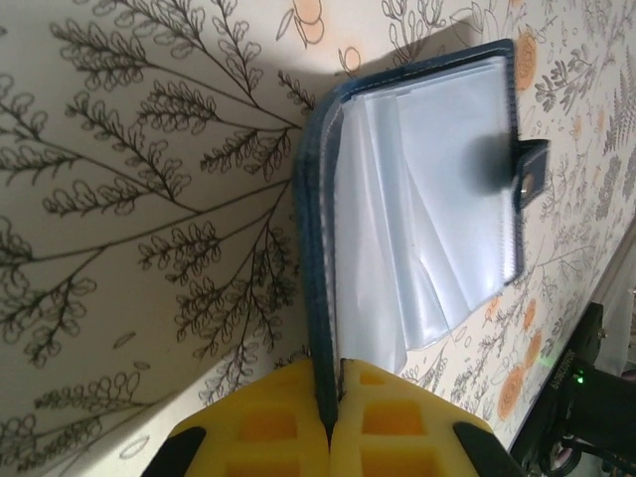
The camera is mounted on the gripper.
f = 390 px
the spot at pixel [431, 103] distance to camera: 125 mm
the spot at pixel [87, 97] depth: 71 mm
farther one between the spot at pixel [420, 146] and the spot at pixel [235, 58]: the spot at pixel [420, 146]
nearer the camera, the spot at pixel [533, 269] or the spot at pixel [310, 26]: the spot at pixel [310, 26]
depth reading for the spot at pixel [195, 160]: 87 mm
